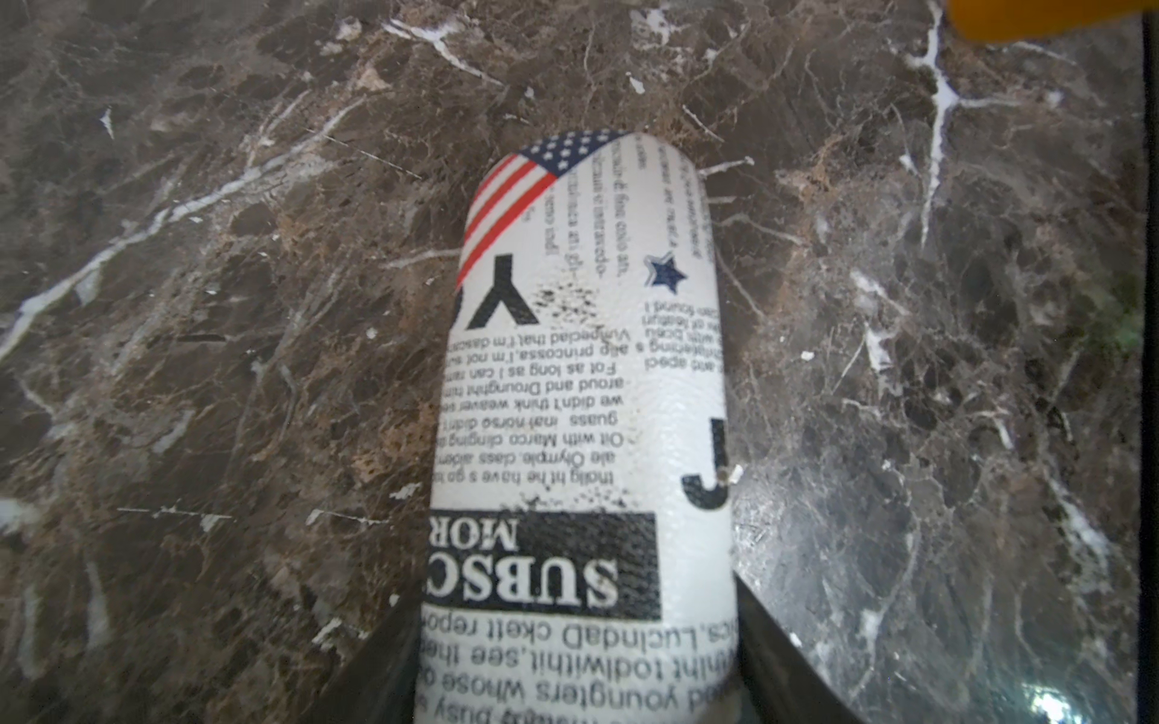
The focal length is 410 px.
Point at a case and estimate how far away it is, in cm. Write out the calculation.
Location: (583, 406)
Opposite edges: (437, 428), (724, 428)
Span in pixels = 724 - 437 = 287 px
True span ~ 5.7 cm
Depth = focal length * true span / span in pixels = 410 * 5.7 / 287 = 8.1 cm
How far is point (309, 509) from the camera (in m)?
0.131
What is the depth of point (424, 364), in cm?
15.0
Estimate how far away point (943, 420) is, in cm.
15.9
